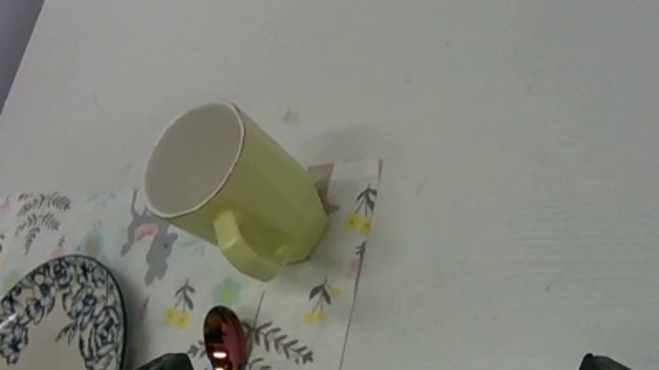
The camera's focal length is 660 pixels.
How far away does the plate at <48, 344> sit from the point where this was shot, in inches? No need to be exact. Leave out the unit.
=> 23
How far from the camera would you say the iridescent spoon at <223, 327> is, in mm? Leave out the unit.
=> 453
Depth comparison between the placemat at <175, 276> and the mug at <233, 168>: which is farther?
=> placemat
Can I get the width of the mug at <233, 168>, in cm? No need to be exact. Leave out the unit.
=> 7
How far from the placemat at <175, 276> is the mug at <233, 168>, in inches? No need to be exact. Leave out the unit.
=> 7
